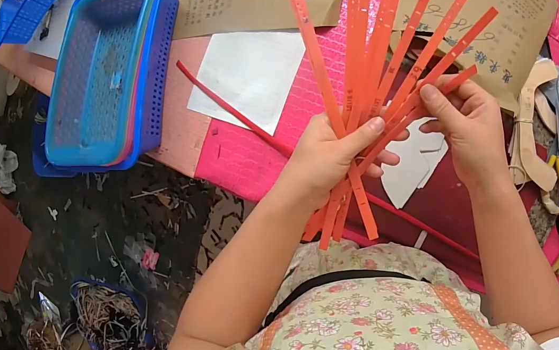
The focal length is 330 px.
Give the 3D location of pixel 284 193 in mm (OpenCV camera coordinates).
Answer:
(4, 17, 296)

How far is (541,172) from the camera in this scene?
39.0 centimetres

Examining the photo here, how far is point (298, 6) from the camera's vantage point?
0.965 ft

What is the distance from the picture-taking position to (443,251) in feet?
1.54

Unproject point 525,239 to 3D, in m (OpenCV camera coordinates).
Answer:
(0.229, 0.061, 0.240)

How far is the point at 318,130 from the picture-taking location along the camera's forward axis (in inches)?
12.10

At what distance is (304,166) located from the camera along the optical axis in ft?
0.97

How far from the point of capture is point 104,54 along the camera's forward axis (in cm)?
63.0

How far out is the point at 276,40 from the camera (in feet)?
1.81

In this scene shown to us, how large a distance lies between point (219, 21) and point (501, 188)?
1.821 feet

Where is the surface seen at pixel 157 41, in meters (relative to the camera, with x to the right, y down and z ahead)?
(-0.248, -0.250, 0.563)

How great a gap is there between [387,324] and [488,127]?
7.72 inches

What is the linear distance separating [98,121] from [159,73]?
0.19 m

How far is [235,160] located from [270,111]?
104mm

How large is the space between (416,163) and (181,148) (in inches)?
17.02

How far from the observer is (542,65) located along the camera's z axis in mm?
388

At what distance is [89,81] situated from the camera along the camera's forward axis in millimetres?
629
